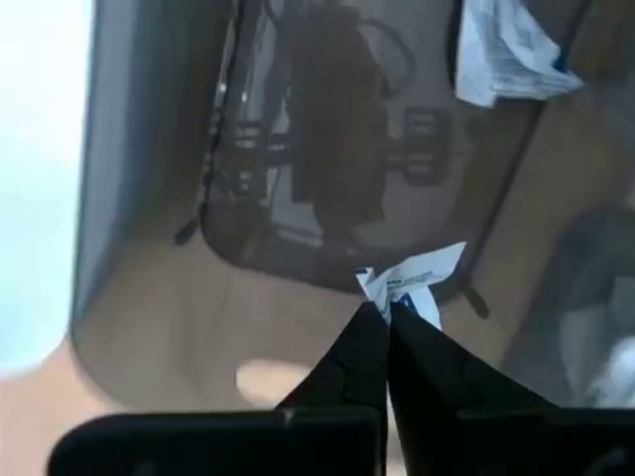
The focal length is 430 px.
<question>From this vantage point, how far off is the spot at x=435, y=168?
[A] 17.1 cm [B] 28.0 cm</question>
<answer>[A] 17.1 cm</answer>
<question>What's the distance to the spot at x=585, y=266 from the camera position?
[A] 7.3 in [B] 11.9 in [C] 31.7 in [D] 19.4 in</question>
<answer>[A] 7.3 in</answer>
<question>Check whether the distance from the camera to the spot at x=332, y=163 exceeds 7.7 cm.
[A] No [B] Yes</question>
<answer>[B] Yes</answer>
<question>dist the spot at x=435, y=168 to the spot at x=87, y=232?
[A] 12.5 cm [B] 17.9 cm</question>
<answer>[A] 12.5 cm</answer>
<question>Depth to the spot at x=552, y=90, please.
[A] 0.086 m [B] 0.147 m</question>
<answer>[B] 0.147 m</answer>
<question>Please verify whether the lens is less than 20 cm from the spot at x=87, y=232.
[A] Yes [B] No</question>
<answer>[A] Yes</answer>
